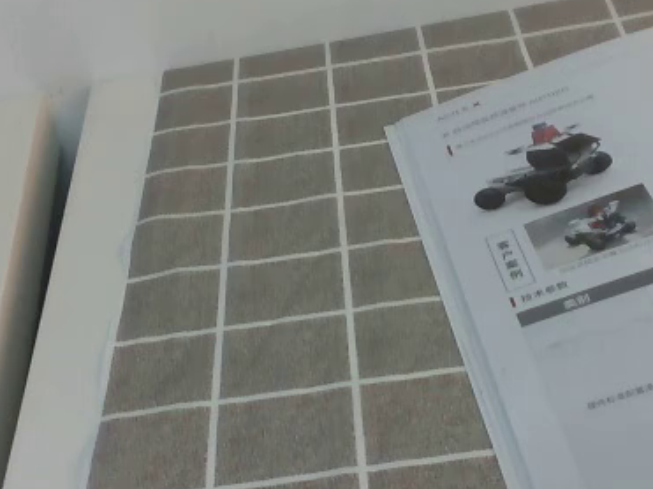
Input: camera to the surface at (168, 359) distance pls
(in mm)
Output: 399 millimetres.
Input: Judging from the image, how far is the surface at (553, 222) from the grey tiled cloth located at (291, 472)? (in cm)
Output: 14.8 centimetres.
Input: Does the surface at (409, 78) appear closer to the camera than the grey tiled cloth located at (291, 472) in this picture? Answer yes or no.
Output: No.
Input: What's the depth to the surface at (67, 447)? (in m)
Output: 0.372 metres.
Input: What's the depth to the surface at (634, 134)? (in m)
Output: 0.448 metres.
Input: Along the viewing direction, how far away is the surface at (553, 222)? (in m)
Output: 0.415 metres.
